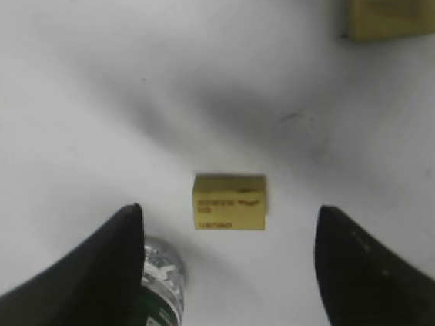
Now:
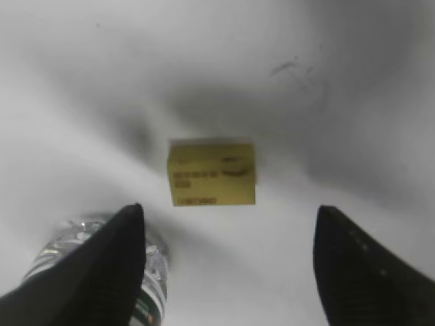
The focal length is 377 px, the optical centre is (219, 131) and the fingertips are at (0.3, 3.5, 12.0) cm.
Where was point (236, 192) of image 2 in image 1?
[248, 218]
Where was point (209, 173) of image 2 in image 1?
[227, 201]
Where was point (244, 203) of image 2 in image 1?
[255, 228]
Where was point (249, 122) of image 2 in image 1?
[262, 159]
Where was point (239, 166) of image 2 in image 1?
[252, 196]
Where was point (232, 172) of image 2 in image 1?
[246, 201]
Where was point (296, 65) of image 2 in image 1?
[301, 115]
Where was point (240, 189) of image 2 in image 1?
[252, 216]
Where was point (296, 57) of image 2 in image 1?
[300, 109]
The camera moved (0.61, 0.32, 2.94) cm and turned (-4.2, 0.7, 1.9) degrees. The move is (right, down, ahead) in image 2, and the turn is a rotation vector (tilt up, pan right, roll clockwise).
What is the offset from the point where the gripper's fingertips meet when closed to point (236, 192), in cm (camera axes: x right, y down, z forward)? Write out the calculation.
Same point in image 1: (248, 218)
Lens distortion: small
With the camera's turn undone = (248, 218) rotated by (4.2, -0.7, -1.9) degrees = (245, 188)
Disparity in x = 245 - 236 = 9 px, too small to triangulate
Depth ~ 14.3 cm
Right of the camera = (x - centre x) * depth / focal length = (236 - 219) * 14.3 / 377 = 0.6 cm
Down from the camera = (y - centre y) * depth / focal length = (192 - 131) * 14.3 / 377 = 2.3 cm
Offset = (right, down, depth) - fingertips = (0.6, 2.3, 14.3) - (0.3, 3.5, 12.0) = (0.3, -1.2, 2.3) cm
Between the fingers? no
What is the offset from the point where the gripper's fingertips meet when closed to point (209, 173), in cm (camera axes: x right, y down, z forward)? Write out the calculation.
Same point in image 1: (227, 201)
Lens distortion: small
With the camera's turn undone = (227, 201) rotated by (4.2, -0.7, -1.9) degrees = (224, 173)
Disparity in x = 224 - 209 = 15 px
Pixels from centre = 224 - 219 = 5 px
Depth = (focal length * move right - pixels from centre * move ahead) / disparity = (377 * 0.61 - 5 * 2.94) / 15 = (229.97 - 14.7) / 15 = 215.27 / 15 = 14.4 cm
Right of the camera = (x - centre x) * depth / focal length = (209 - 219) * 14.4 / 377 = -0.4 cm
Down from the camera = (y - centre y) * depth / focal length = (173 - 131) * 14.4 / 377 = 1.6 cm
Offset = (right, down, depth) - fingertips = (-0.4, 1.6, 14.4) - (0.3, 3.5, 12.0) = (-0.7, -1.9, 2.4) cm
Between the fingers? no
